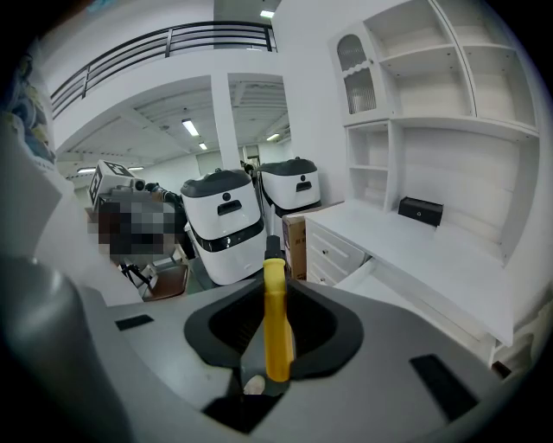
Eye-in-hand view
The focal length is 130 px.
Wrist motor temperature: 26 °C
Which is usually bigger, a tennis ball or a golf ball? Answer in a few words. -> A tennis ball
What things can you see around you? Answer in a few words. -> White desk with shelves, black box, two white-and-black machines, yellow object, railing
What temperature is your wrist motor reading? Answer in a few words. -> 26 °C
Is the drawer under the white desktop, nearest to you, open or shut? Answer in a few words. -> It's open
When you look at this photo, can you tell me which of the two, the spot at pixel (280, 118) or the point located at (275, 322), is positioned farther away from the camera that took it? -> The spot at pixel (280, 118) sits farther back.
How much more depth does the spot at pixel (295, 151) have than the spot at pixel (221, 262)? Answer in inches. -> About 32 inches.
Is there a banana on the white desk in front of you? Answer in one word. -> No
